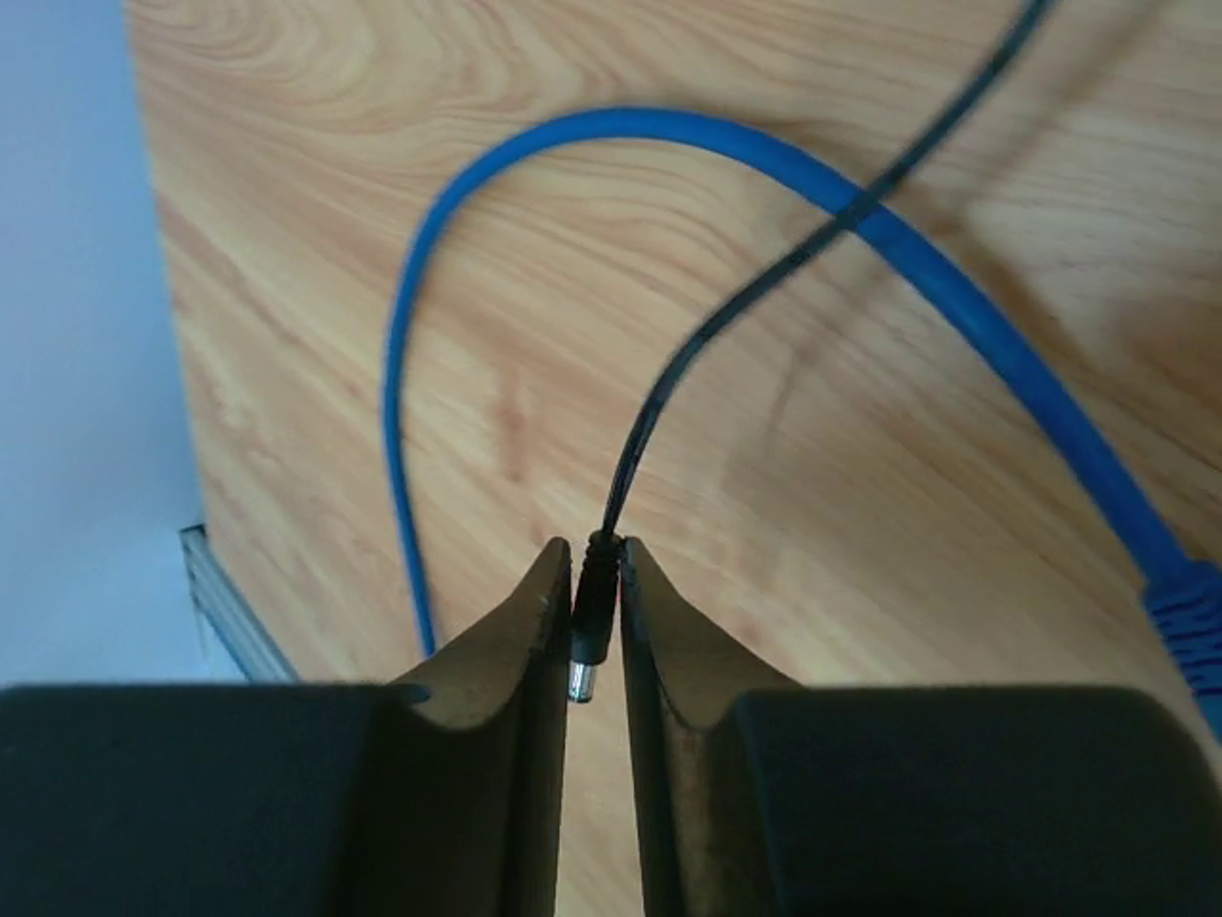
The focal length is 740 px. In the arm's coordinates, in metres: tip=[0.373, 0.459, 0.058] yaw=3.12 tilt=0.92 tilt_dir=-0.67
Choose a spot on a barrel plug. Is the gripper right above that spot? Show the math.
Barrel plug: pixel (589, 619)
Where the gripper would land: (711, 504)
Offset right in the image ≈ 0.010 m (measured in the arm's xy plane; from this camera angle, the point appears left of the landing spot)
Offset up in the image ≈ -0.005 m
Image right, in the arm's axes = (cos(yaw), sin(yaw)) = (cos(3.12), sin(3.12)) = (-1.000, 0.022)
Image up, in the arm's axes = (-sin(yaw), cos(yaw)) = (-0.022, -1.000)
Move = offset right · image right + offset up · image up = 0.010 · (-1.000, 0.022) + (-0.005) · (-0.022, -1.000) = (-0.010, 0.005) m
Goal = tip + move = (0.373, 0.459) + (-0.010, 0.005) = (0.363, 0.464) m
Length of the move = √((-0.010)² + 0.005²) = 0.011 m
Lined up (within 0.02 m)? 0.011 < 0.02, so yes
